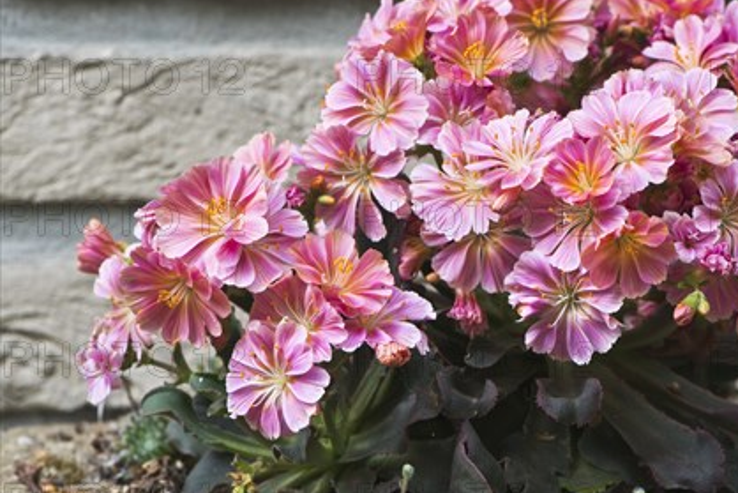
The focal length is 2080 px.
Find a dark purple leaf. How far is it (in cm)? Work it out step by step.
Location: (571, 400)
Endpoints: (537, 394), (601, 403)
Size in the image = √((601 − 537)² + (403 − 394)²) = 65 px
Physical size ≈ 1.9 cm
Depth = focal length × physical size ÷ size in the image = 2080 × 1.9 ÷ 65 = 60.8 cm
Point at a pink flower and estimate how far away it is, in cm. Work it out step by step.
Location: (212, 216)
Endpoints: (166, 255), (262, 175)
Size in the image = √((262 − 166)² + (255 − 175)²) = 125 px
Physical size ≈ 3.7 cm
Depth = focal length × physical size ÷ size in the image = 2080 × 3.7 ÷ 125 = 61.6 cm
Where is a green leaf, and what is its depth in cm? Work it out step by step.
Location: (202, 424)
Endpoints: (147, 394), (271, 458)
Size in the image = √((271 − 147)² + (458 − 394)²) = 140 px
Physical size ≈ 4.3 cm
Depth = focal length × physical size ÷ size in the image = 2080 × 4.3 ÷ 140 = 63.9 cm
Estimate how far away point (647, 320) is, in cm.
65.8
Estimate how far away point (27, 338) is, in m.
0.77
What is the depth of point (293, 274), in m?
0.61
